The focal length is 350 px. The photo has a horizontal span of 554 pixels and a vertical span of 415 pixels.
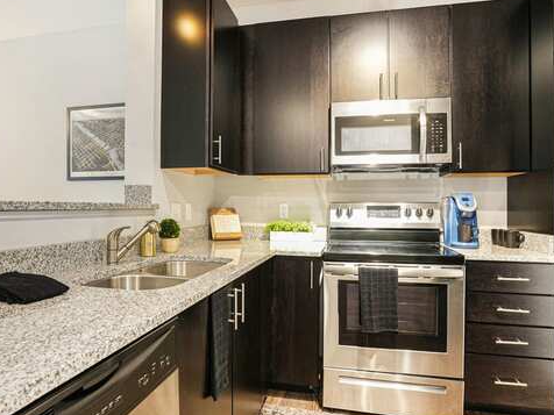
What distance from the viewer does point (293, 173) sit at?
2.44 meters

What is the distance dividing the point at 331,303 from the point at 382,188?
3.37ft

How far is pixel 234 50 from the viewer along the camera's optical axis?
2413 mm

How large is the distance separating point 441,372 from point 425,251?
0.66m

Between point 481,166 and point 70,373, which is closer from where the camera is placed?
point 70,373

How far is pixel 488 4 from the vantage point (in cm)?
219

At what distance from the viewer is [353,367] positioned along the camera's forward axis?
1996 mm

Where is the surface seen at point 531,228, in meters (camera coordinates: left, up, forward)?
(-1.53, -0.13, 2.10)

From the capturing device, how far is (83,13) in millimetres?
2562

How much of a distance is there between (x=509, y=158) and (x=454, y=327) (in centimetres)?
112

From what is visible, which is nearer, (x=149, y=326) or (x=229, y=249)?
(x=149, y=326)

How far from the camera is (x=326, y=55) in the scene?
2.37 meters

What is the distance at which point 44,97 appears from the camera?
2.63 m

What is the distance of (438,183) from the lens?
8.32 feet

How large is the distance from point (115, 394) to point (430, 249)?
6.42ft

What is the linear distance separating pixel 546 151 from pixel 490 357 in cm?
118

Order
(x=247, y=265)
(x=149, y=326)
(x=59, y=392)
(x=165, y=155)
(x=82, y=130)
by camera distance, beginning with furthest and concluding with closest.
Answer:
(x=82, y=130), (x=165, y=155), (x=247, y=265), (x=149, y=326), (x=59, y=392)

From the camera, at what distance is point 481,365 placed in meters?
1.93

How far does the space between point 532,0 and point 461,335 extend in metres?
2.04

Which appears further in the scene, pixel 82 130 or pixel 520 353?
pixel 82 130

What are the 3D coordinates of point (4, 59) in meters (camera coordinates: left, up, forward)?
(2.21, 1.20, 2.79)

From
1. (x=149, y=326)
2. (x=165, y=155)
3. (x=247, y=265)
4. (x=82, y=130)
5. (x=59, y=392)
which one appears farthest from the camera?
(x=82, y=130)

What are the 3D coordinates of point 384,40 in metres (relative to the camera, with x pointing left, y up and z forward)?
(-0.71, 1.11, 2.29)
